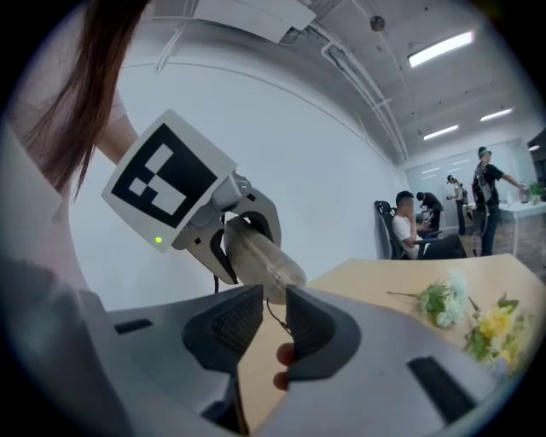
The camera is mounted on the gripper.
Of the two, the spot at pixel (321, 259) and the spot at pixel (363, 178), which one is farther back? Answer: the spot at pixel (363, 178)
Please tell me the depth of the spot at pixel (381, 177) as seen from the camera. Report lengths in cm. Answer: ~171.2 cm
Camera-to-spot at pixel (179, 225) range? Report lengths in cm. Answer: ~8.4 cm
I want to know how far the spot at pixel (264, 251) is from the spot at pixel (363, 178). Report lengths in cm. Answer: ~157.4 cm
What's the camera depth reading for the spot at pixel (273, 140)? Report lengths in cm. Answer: ~66.0 cm
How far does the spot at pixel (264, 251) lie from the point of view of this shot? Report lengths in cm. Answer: ~14.7 cm
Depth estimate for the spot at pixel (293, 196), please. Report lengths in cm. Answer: ~66.9 cm
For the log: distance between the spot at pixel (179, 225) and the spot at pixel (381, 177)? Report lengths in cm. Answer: ~256.1 cm
